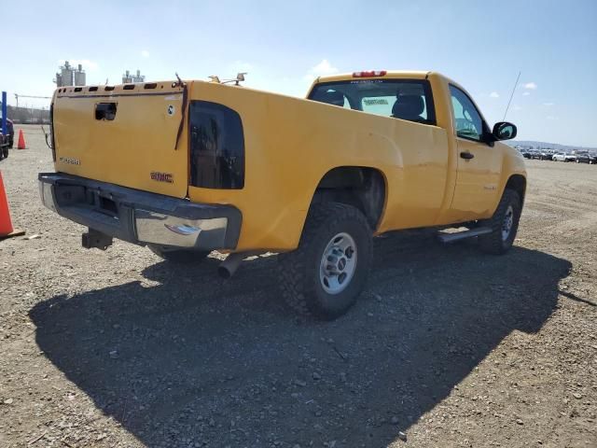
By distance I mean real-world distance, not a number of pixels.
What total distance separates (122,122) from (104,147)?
1.08ft

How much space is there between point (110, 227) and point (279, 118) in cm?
137

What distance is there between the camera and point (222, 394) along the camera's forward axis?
2.67 metres

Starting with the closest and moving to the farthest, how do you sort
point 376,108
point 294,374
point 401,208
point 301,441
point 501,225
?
point 301,441 < point 294,374 < point 401,208 < point 376,108 < point 501,225

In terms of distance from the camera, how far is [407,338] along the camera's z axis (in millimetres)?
3594

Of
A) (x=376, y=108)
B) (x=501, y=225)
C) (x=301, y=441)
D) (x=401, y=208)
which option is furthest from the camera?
(x=501, y=225)

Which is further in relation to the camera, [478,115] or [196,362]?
[478,115]

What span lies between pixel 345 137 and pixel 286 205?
2.40ft

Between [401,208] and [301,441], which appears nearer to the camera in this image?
[301,441]

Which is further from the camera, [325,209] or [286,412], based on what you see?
[325,209]

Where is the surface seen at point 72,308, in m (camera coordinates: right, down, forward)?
(-1.80, 0.67, 3.63)

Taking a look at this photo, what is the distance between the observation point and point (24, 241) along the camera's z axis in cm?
516

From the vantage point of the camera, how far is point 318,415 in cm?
255

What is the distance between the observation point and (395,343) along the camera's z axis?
11.5 ft

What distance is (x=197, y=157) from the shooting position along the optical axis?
108 inches

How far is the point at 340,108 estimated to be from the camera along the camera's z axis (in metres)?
3.32

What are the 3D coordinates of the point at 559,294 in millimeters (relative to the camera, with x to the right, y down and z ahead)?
(2801, 756, 4910)

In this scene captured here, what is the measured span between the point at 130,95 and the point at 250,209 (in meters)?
1.16

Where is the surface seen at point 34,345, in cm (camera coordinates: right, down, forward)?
(-177, 81, 305)

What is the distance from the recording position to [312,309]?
11.6 feet

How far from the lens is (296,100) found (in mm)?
3004

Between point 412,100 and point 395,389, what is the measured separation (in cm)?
323

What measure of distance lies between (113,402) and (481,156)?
15.2 ft
